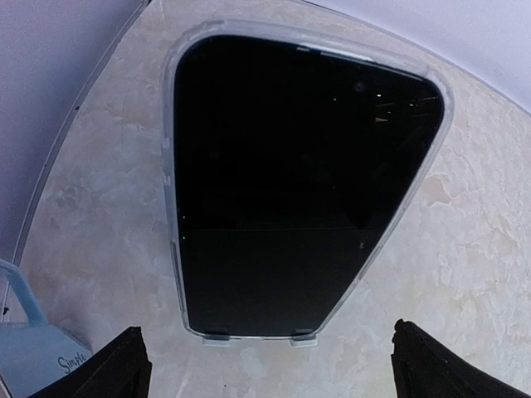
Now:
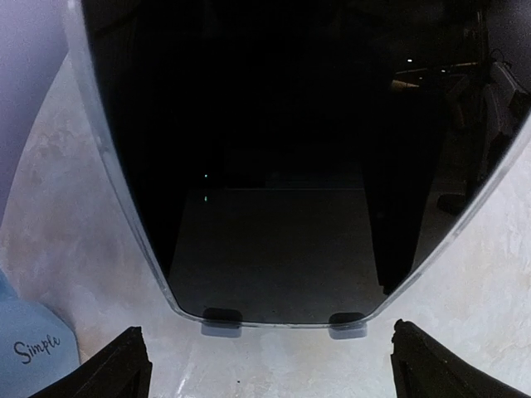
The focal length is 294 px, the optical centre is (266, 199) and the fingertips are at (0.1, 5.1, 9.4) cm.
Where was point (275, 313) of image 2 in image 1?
[253, 327]
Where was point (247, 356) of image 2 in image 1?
[231, 365]
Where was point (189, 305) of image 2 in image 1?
[197, 323]
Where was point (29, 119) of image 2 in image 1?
[43, 171]
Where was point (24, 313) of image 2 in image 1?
[58, 335]
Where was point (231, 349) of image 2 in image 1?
[219, 360]
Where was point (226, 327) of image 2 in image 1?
[220, 339]
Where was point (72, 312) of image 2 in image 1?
[89, 334]
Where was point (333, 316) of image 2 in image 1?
[294, 329]
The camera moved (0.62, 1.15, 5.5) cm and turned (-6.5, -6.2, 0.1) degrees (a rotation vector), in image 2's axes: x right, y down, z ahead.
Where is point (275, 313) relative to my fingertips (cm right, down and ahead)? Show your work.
Match in image 1: (253, 327)
Lens distortion: too large to triangulate
Estimated depth ≈ 9.7 cm
Right of the camera ≈ 0.3 cm
Down from the camera ≈ 4.0 cm
Offset = (right, down, depth) - fingertips = (0.3, 4.0, 9.7) - (0.1, 5.1, 9.4) = (0.2, -1.1, 0.3) cm
Is that point where the fingertips would close? maybe
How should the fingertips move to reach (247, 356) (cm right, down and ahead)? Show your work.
Match in image 1: (231, 365)
Lens distortion: too large to triangulate
Estimated depth ≈ 14.0 cm
Right of the camera ≈ -1.0 cm
Down from the camera ≈ 8.3 cm
Offset = (right, down, depth) - fingertips = (-1.0, 8.3, 14.0) - (0.1, 5.1, 9.4) = (-1.1, 3.2, 4.6) cm
Is that point where the fingertips would close? no
